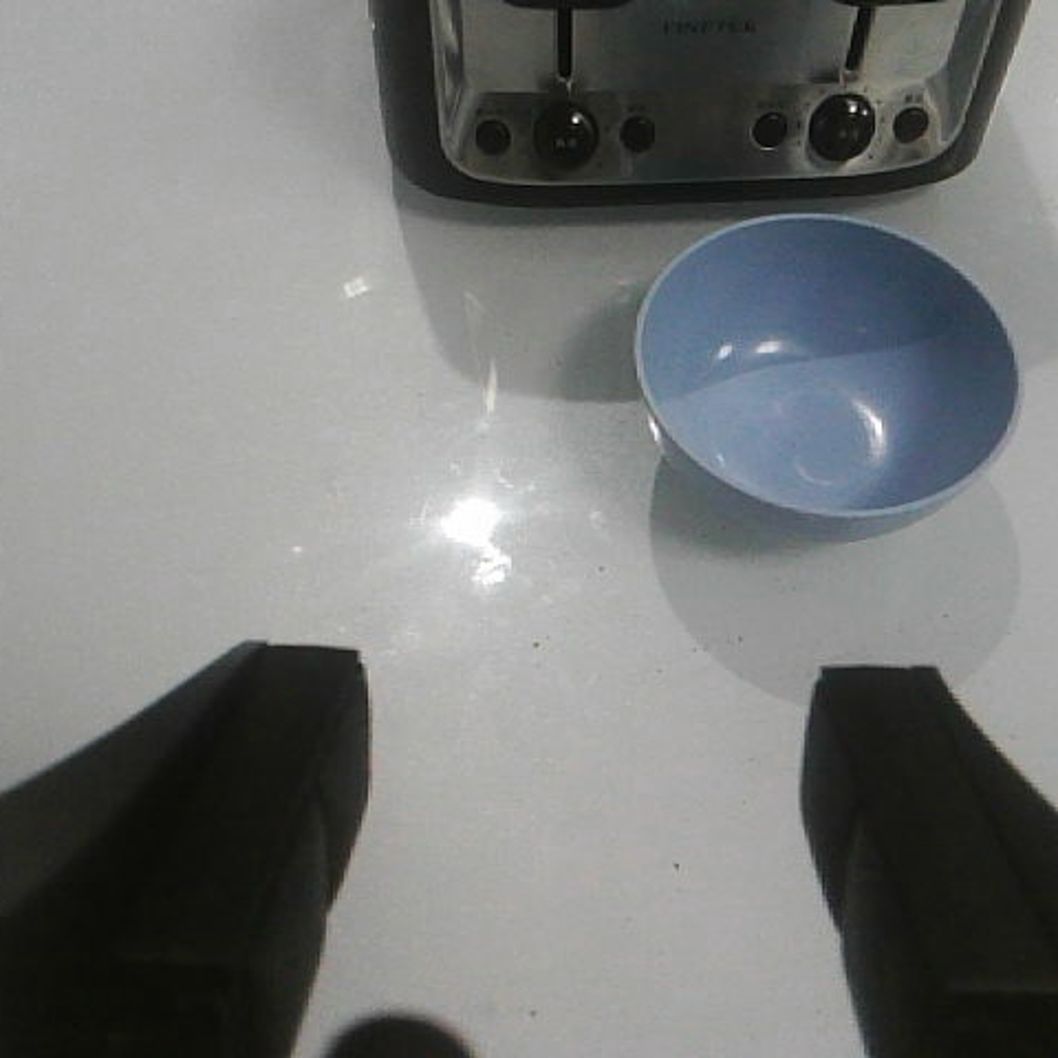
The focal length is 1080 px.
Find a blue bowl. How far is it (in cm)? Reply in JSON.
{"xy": [829, 373], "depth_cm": 43.5}
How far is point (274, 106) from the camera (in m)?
0.53
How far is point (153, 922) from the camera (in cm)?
7.9
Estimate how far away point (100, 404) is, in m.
0.43
